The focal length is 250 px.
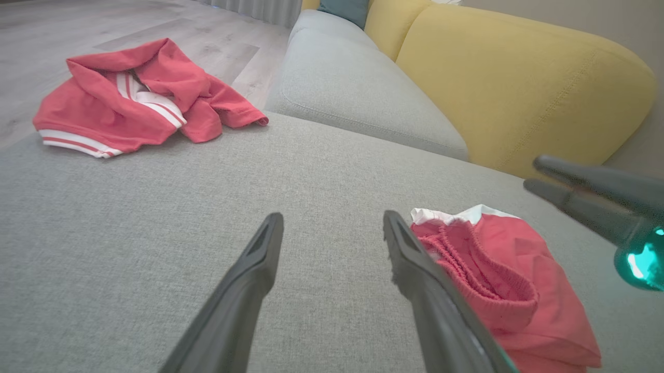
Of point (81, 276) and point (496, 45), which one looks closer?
point (81, 276)

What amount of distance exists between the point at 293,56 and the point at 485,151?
0.68 m

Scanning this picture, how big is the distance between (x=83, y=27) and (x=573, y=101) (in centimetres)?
234.8

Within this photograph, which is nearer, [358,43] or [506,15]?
[506,15]

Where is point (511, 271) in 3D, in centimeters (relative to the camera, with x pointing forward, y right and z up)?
(18.7, 13.5, -5.6)

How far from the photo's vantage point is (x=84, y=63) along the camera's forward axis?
262 mm

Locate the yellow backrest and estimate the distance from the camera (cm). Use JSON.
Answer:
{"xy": [519, 78], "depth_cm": 64.2}

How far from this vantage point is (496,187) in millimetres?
429

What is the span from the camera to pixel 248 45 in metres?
2.06

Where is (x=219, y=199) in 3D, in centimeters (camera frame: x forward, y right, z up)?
(23.7, -10.6, -0.2)

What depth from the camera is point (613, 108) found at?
545 millimetres

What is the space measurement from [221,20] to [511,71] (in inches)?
110.69

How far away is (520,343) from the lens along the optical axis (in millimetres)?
182

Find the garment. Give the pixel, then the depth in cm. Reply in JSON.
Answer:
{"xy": [519, 259], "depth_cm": 22.7}

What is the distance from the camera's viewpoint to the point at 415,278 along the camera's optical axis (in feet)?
0.25

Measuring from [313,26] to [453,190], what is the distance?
1.47 metres

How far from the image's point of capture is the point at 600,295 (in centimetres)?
29.3

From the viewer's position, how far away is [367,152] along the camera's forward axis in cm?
39.1

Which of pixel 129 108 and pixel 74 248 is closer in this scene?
pixel 74 248
